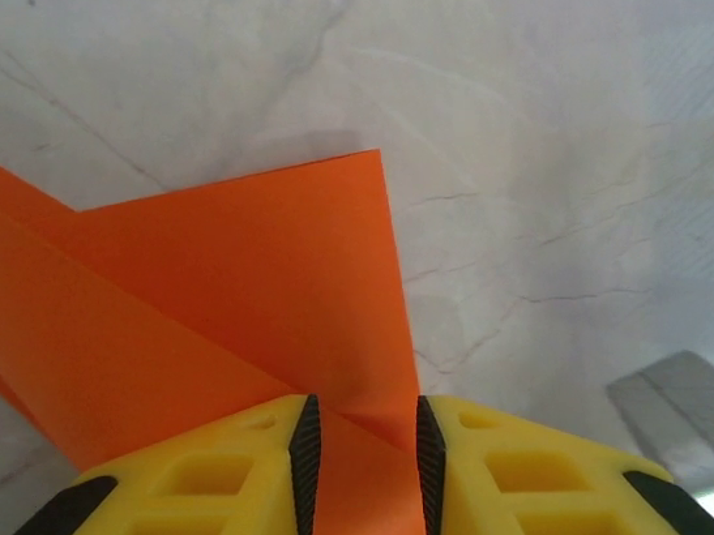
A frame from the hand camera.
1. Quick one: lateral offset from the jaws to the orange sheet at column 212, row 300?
Close to 26 mm to the left.
